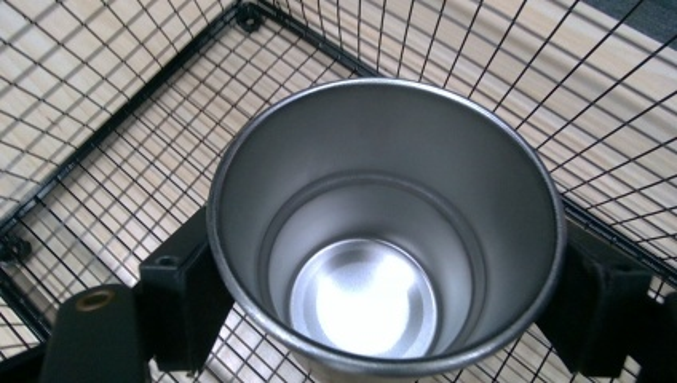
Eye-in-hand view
Operator: At what distance from the camera does the steel cup at (384, 232) appear, in mm? A rough figure will do. Answer in JSON.
Robot: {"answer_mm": 131}
Operator: What's the depth of the point at (144, 292) in this frame, in mm? A rough figure will do. Answer in JSON.
Robot: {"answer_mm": 60}
Operator: Estimate depth: the point at (377, 125). Report lengths in mm. A rough figure will do. Answer in JSON.
Robot: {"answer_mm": 96}
Operator: How far is the point at (91, 179) from where the picture was taken, in mm? A rough figure will do. Answer in JSON.
Robot: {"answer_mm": 191}
Operator: How far from the camera would you say the point at (465, 131) is, in mm? A rough figure will do. Answer in JSON.
Robot: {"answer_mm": 88}
Operator: Find the distance between the point at (391, 149) and the camera. Report lengths in mm. A rough figure will do. Answer in JSON.
Robot: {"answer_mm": 102}
